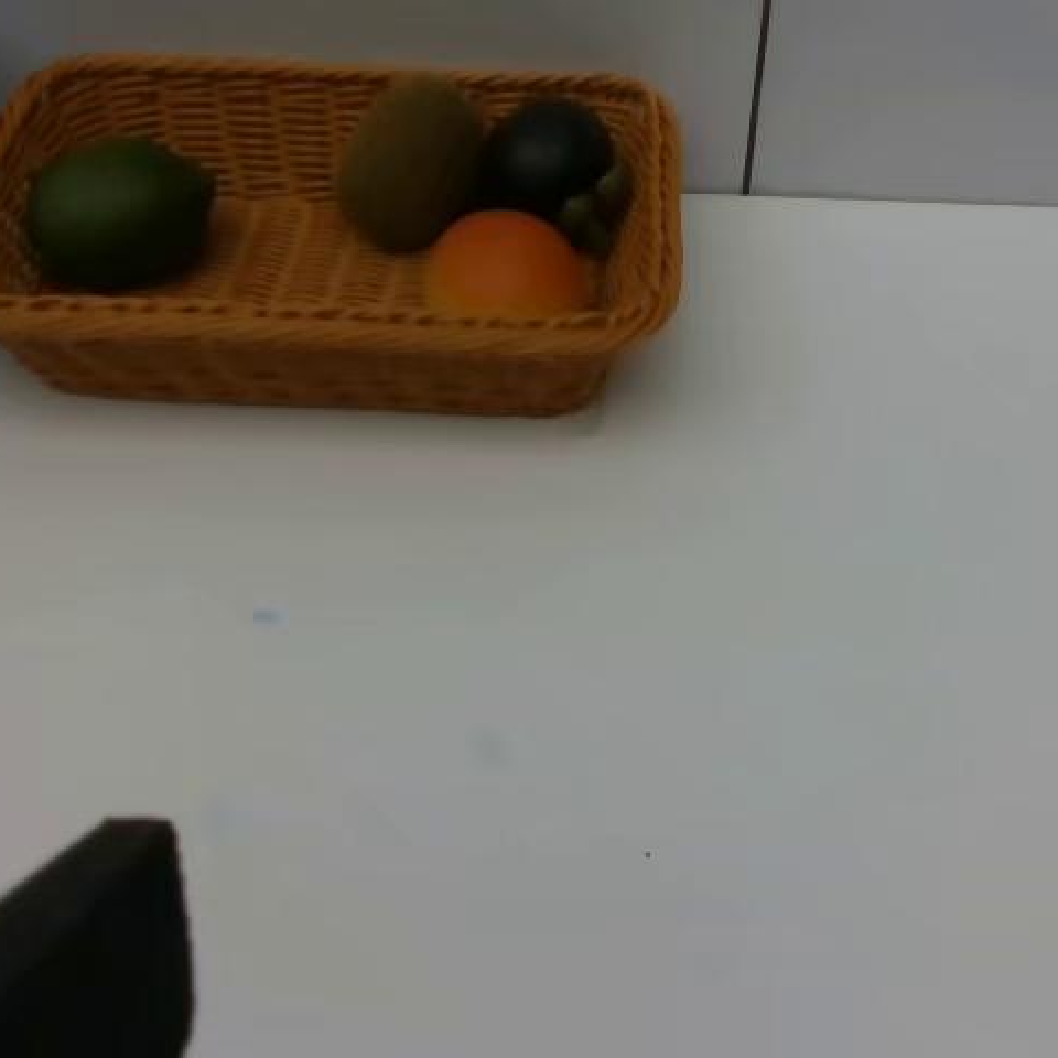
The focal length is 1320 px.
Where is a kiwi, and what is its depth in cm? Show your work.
Location: (413, 153)
Endpoints: (373, 242), (453, 82)
Size in the image = √((453 - 373)² + (242 - 82)²) = 179 px
Physical size ≈ 8.8 cm
Depth = focal length · physical size / size in the image = 1320 · 8.8 / 179 = 64.9 cm
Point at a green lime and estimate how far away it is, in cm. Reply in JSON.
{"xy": [117, 210], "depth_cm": 63.0}
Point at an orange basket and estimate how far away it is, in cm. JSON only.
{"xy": [294, 314], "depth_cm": 55.4}
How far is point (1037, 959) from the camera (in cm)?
43.3
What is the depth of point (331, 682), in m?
0.50
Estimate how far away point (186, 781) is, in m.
0.47
